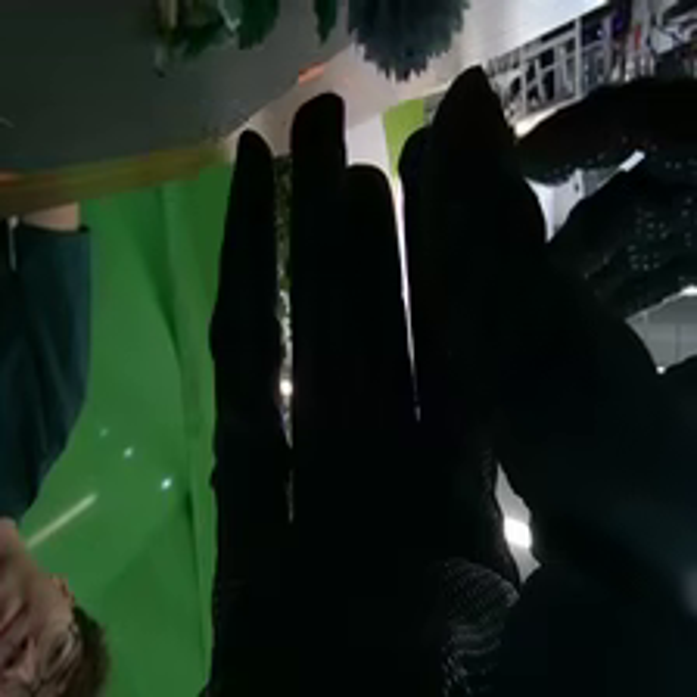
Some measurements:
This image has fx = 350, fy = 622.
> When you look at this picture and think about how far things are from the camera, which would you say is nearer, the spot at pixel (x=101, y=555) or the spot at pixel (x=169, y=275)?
The spot at pixel (x=101, y=555).
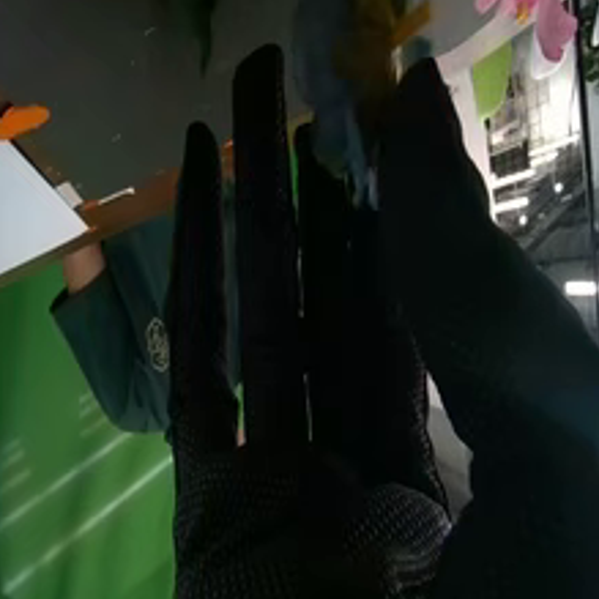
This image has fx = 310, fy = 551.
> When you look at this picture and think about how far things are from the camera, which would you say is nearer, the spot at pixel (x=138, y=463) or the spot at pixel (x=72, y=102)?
The spot at pixel (x=72, y=102).
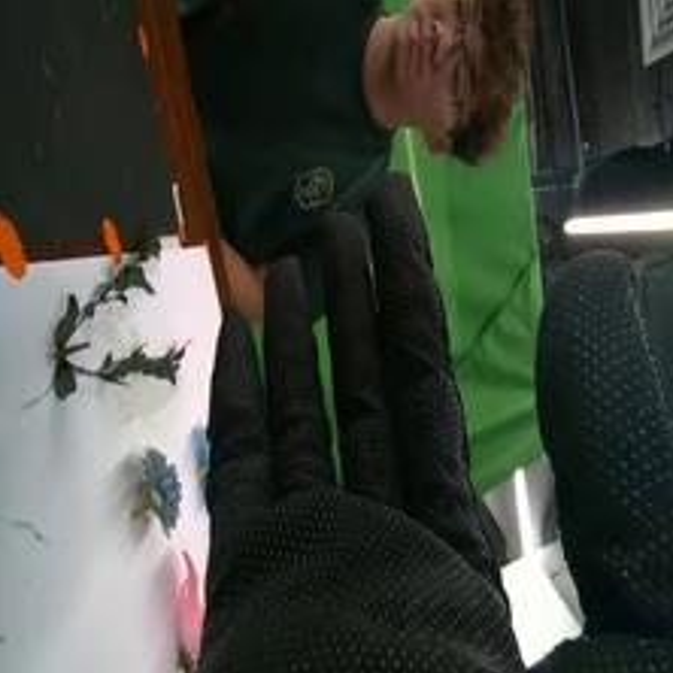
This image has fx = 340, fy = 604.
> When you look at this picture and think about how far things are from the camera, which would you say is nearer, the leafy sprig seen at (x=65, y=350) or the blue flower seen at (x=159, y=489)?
The leafy sprig.
